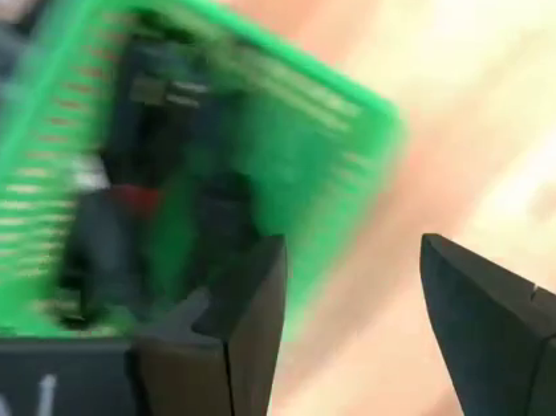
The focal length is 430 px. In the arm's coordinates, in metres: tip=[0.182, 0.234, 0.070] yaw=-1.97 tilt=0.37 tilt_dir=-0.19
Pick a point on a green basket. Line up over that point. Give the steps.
Green basket: pixel (321, 125)
Going straight down, the gripper lands at: (356, 226)
Gap right in the image ≈ -0.015 m
Gap up in the image ≈ 0.045 m
Image right, in the arm's axes = (cos(yaw), sin(yaw)) = (cos(-1.97), sin(-1.97)) = (-0.389, -0.921)
Image up, in the arm's axes = (-sin(yaw), cos(yaw)) = (0.921, -0.389)
Move = gap right · image right + gap up · image up = -0.015 · (-0.389, -0.921) + 0.045 · (0.921, -0.389) = (0.047, -0.004) m
Goal = tip + move = (0.182, 0.234) + (0.047, -0.004) = (0.229, 0.230) m
Length of the move = √(0.047² + (-0.004)²) = 0.047 m
Already lined up (within 0.02 m)? 0.047 ≥ 0.02, so no
